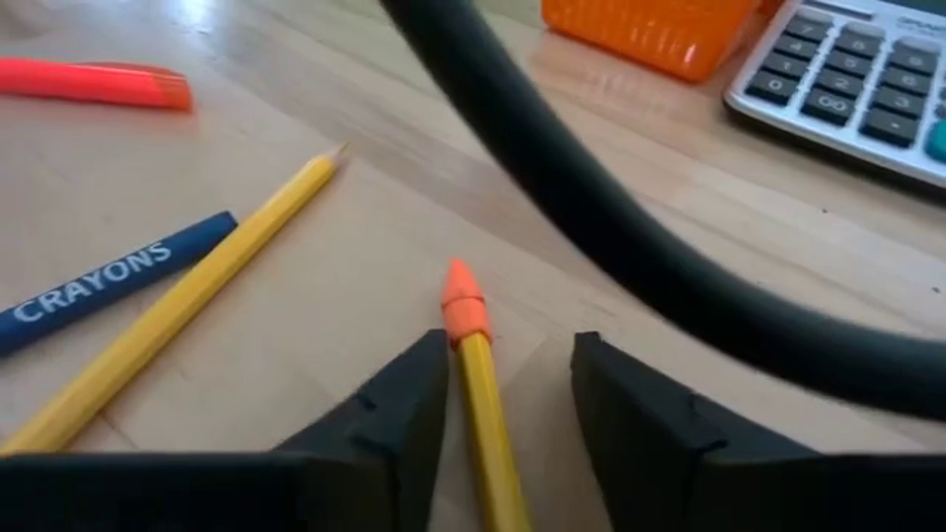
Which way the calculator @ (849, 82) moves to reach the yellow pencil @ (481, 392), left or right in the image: left.
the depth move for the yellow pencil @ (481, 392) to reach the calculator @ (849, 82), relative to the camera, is farther
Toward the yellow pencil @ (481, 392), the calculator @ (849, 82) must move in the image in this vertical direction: down.
